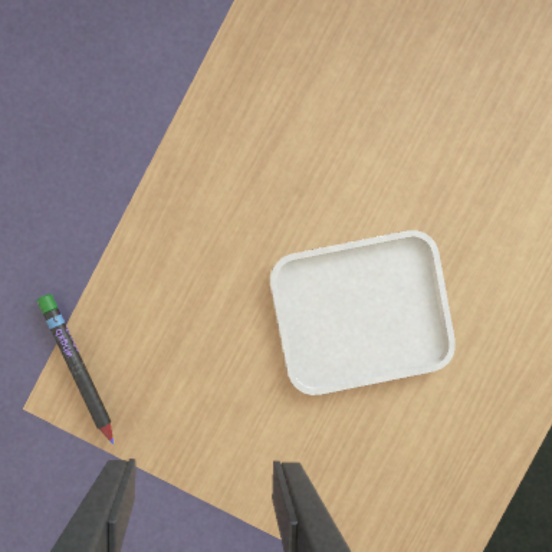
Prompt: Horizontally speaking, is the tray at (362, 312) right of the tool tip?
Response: yes

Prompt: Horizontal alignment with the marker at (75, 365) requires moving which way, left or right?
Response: left

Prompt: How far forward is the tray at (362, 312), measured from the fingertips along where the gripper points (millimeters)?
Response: 290 mm

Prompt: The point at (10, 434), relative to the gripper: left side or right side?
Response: left

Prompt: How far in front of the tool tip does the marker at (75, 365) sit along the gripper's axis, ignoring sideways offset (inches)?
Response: 11.1 in

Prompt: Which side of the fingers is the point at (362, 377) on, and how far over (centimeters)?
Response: right: 13.1 cm

